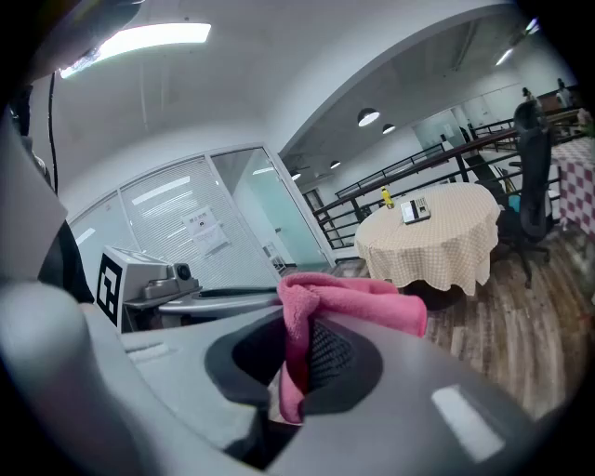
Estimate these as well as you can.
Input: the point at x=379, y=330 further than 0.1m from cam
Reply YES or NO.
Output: NO
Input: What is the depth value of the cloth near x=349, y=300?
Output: I'd estimate 0.096m.
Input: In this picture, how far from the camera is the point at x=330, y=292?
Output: 0.099m or so.
